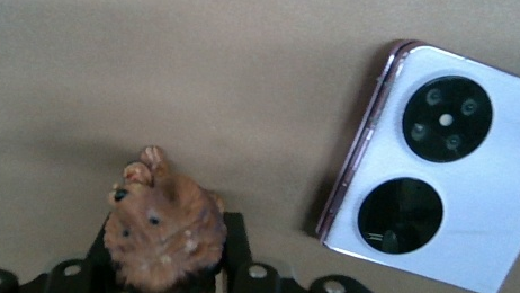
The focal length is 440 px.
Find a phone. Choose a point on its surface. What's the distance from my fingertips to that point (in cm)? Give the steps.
Where the fingertips would meet: at (175, 255), depth ~ 16.4 cm
Phone: at (445, 186), depth ~ 15.8 cm
Forward = object depth - fingertip depth = 15.8 - 16.4 = -0.6 cm
Right of the fingertips ~ 9.9 cm
Down from the fingertips ~ -2.7 cm
Straight-line distance = sqrt(forward**2 + right**2 + down**2) = sqrt((-0.6)**2 + 9.9**2 + (-2.7)**2) = 10.3 cm
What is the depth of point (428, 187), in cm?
15.8
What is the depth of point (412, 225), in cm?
16.1
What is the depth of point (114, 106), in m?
0.169
